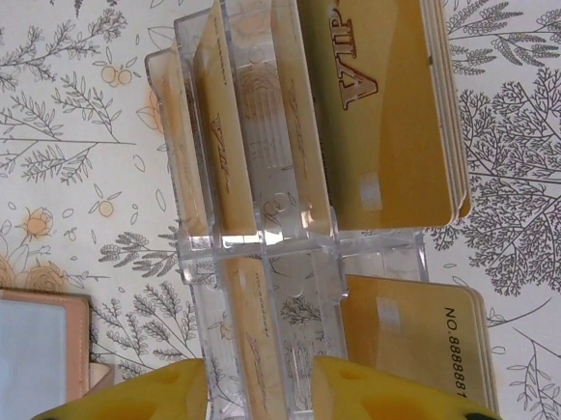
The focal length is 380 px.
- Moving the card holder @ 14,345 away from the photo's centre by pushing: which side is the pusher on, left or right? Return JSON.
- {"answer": "right"}
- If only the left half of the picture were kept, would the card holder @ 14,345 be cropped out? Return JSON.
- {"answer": "no"}
